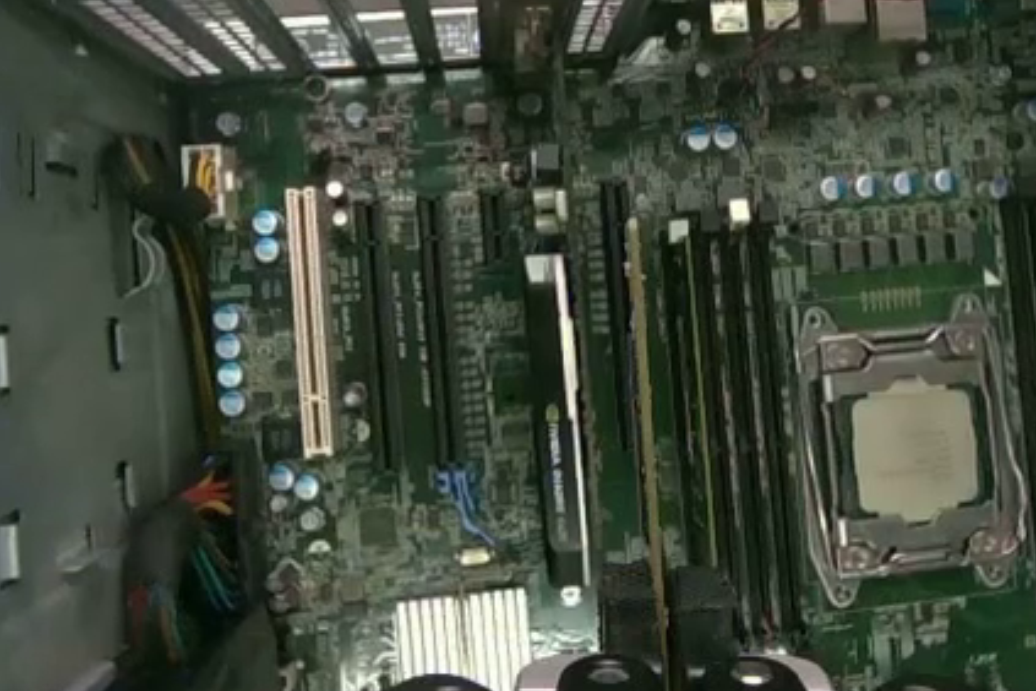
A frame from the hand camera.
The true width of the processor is 4.5cm.
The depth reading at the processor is 33.1cm.
